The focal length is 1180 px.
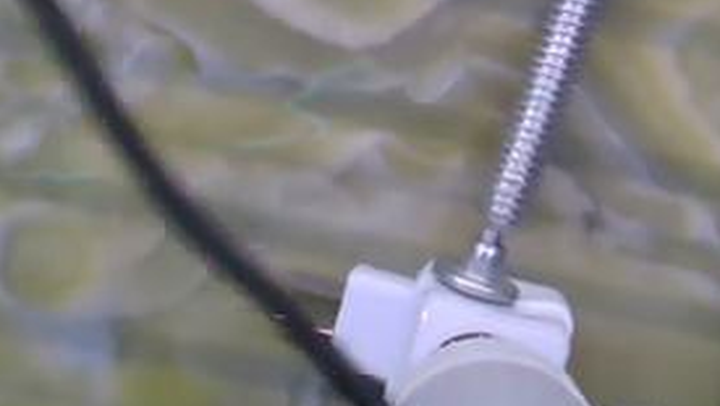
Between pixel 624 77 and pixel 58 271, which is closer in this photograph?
pixel 624 77

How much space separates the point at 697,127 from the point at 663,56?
0.02 metres

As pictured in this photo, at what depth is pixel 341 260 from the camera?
345mm

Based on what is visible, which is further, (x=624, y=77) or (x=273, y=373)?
(x=273, y=373)

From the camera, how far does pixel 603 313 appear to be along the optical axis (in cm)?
33.9

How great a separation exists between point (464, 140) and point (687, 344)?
87 mm

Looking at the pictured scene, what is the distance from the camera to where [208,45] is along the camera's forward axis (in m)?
0.34

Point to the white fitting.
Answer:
[422, 328]

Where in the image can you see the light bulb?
(490, 404)

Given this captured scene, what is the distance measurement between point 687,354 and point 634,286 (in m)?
0.03

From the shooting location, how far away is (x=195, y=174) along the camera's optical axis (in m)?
0.35

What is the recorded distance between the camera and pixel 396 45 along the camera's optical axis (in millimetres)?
334

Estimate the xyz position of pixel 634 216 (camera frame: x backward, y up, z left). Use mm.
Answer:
(-334, -4, -79)

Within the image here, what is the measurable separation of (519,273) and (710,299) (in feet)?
0.18

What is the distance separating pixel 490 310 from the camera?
259 millimetres

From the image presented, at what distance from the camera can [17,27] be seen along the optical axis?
1.133ft

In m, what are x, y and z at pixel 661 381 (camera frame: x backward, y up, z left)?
(-0.340, -0.052, -0.087)

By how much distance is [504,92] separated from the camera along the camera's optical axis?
0.33 m
